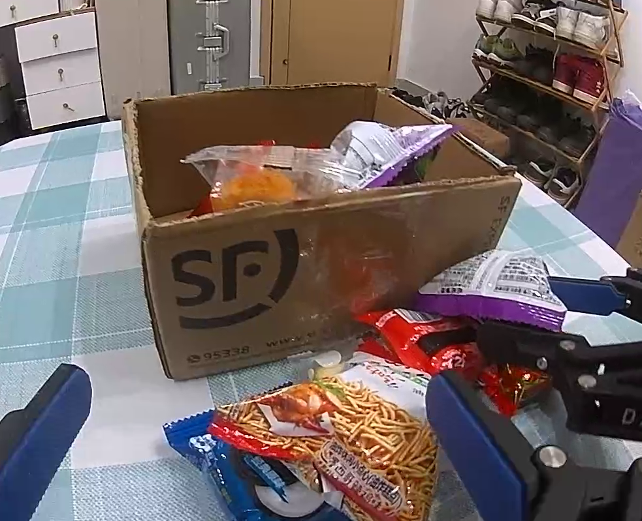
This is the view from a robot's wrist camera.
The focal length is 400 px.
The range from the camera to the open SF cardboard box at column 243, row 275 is 0.204 m.
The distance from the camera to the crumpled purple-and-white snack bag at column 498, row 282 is 0.235 m.
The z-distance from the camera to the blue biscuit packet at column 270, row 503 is 0.163 m.
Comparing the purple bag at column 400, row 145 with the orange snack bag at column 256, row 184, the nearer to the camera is the orange snack bag.
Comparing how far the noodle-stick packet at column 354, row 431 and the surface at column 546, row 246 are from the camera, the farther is the surface at column 546, row 246.
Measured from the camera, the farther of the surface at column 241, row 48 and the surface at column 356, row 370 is the surface at column 241, row 48.
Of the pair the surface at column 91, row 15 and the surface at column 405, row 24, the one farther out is the surface at column 405, row 24.
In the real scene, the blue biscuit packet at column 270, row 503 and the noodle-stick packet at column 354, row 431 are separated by 0.063 m, point to point.
